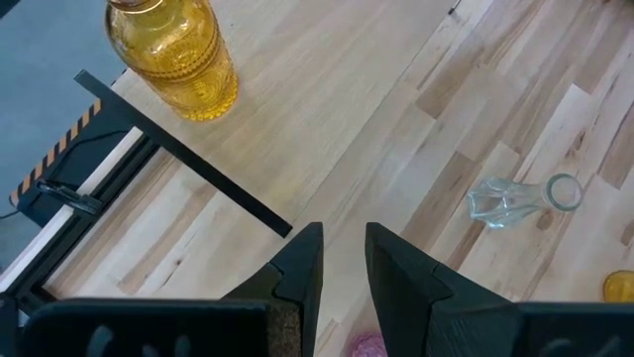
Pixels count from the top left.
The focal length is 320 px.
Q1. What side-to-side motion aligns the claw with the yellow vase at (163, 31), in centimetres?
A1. 9.9 cm to the left or so.

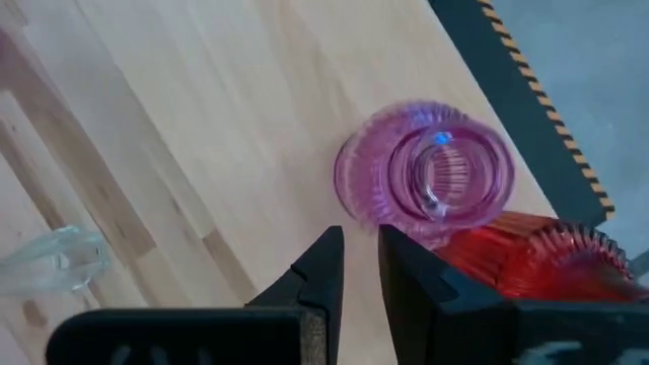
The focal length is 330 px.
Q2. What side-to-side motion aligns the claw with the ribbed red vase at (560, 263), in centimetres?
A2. 7.5 cm to the right or so.

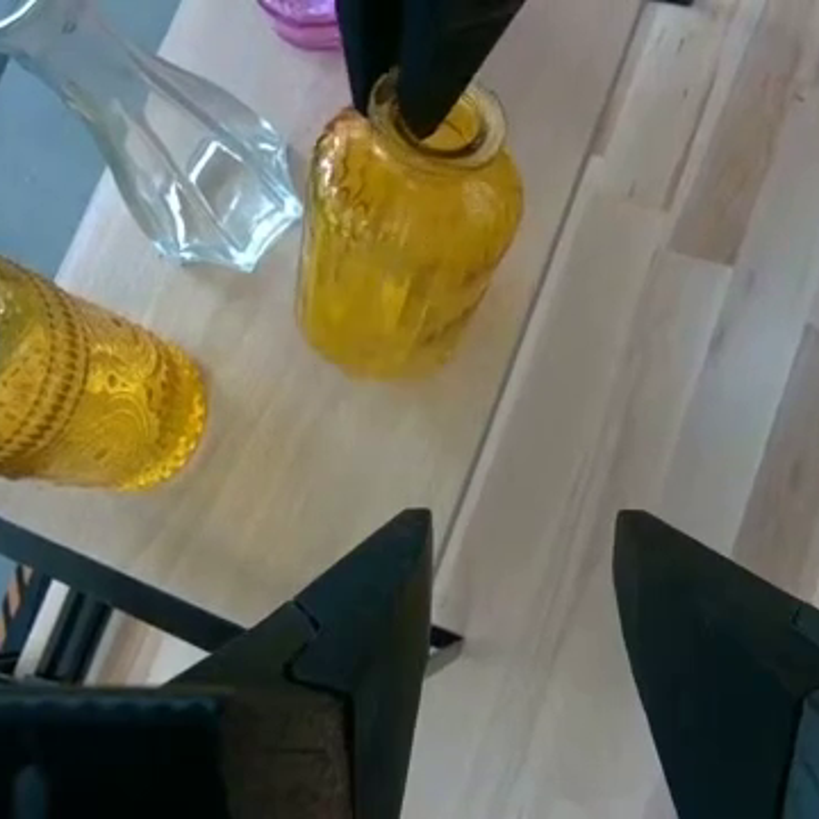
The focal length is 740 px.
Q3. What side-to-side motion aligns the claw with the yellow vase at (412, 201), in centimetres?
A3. 2.4 cm to the left or so.

